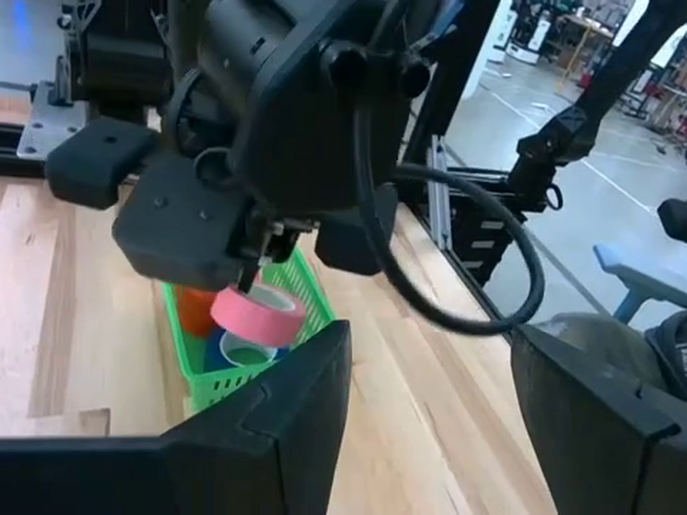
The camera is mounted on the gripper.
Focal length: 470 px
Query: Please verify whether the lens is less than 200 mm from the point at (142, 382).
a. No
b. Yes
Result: a
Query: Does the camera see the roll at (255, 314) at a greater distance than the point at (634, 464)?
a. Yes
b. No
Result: a
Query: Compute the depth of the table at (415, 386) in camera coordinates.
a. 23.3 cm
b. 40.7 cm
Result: b
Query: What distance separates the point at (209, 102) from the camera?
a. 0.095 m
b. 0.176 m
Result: b
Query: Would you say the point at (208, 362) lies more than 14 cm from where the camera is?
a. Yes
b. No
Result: a
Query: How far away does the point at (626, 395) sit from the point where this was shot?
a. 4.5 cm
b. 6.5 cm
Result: b
